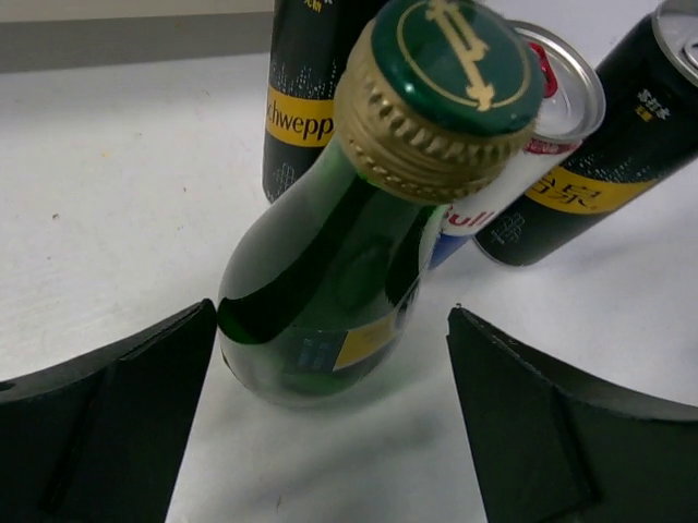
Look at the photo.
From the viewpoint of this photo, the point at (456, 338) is 13.9 cm away.
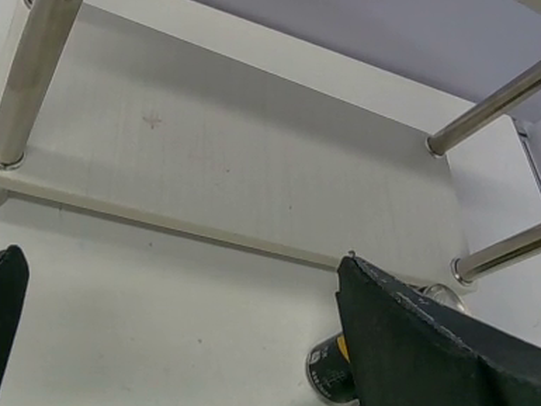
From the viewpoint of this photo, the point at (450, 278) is 58.3 cm away.
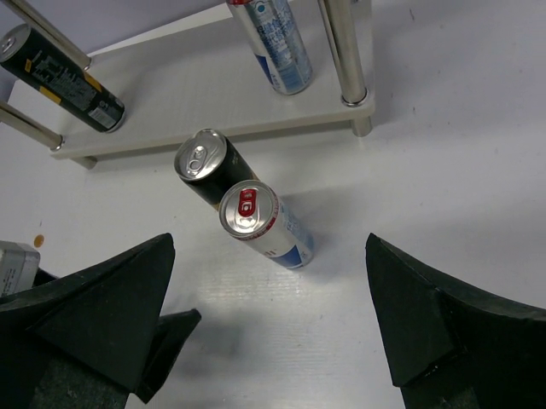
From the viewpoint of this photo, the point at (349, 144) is 42.1 cm away.
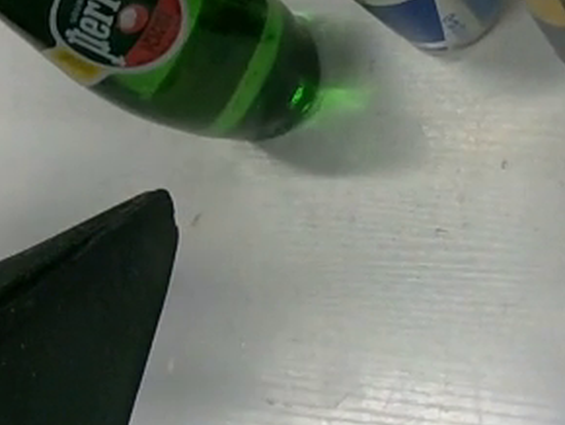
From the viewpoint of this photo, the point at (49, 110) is 41.5 cm away.
